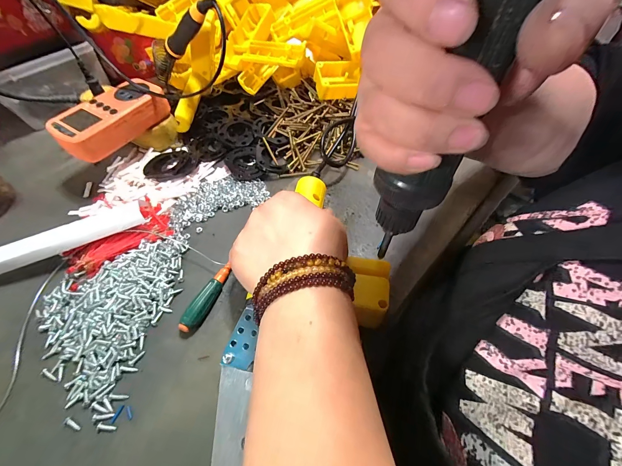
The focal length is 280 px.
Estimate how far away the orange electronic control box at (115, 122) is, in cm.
34.0
